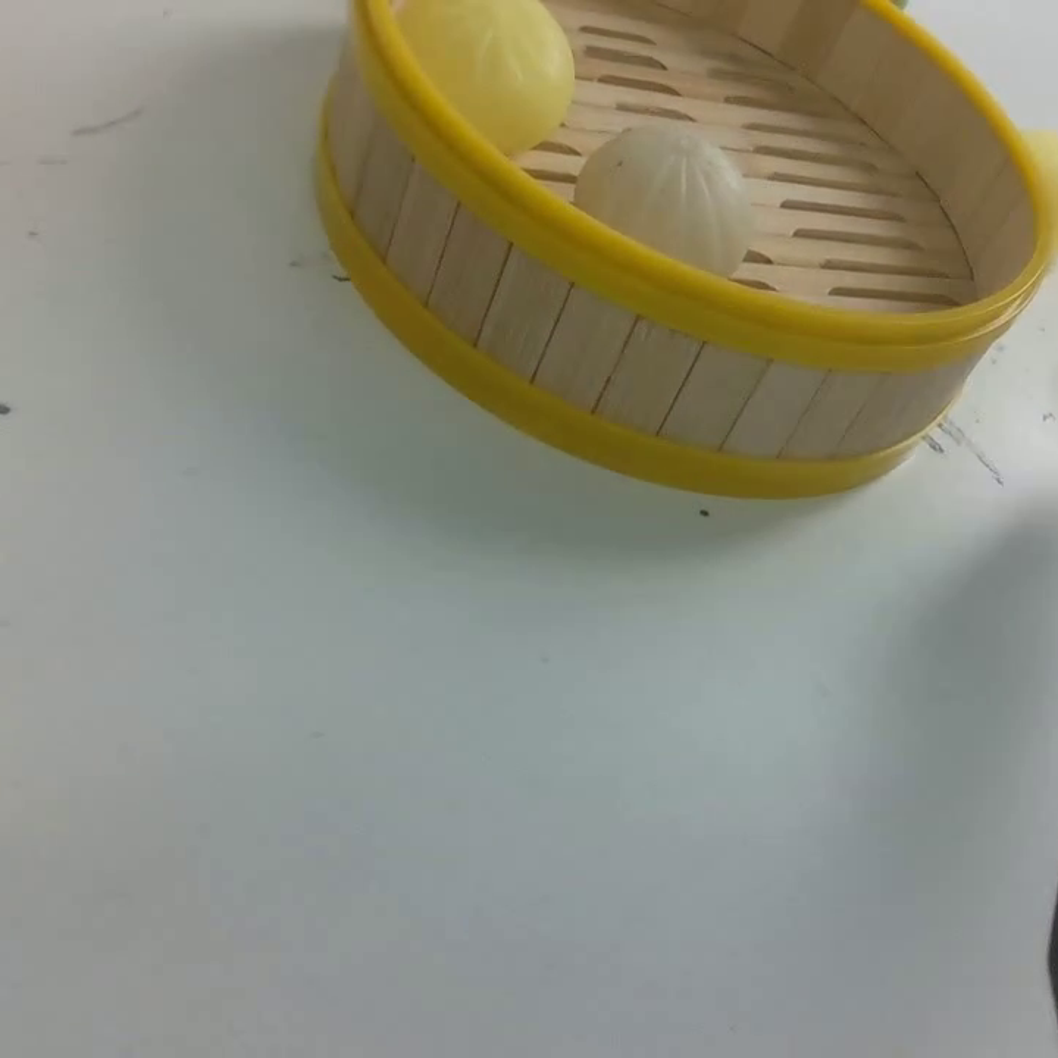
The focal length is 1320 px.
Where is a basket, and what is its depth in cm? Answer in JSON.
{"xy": [760, 384], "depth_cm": 35.0}
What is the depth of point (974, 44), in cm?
65.9
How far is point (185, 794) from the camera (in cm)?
26.6
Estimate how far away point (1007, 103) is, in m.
0.63
